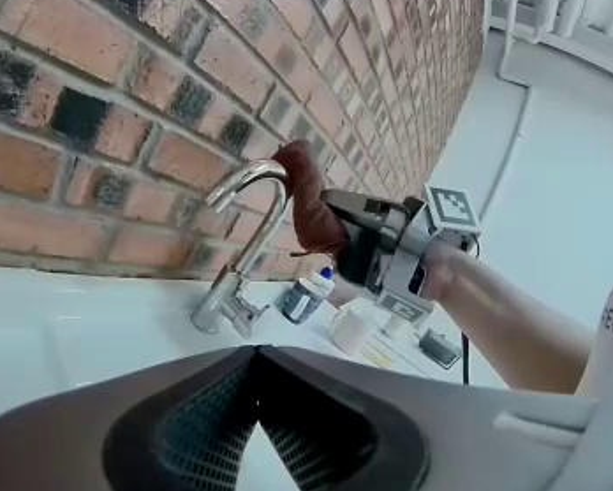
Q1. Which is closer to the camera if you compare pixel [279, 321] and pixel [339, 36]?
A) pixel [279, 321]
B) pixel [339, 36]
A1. B

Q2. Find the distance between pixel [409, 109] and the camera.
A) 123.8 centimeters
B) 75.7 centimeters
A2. B

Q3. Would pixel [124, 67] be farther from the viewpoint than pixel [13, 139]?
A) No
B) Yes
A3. B

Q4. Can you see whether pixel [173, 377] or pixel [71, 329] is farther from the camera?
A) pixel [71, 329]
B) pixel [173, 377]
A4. A

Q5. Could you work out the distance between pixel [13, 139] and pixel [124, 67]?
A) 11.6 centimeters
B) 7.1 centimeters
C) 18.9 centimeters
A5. A

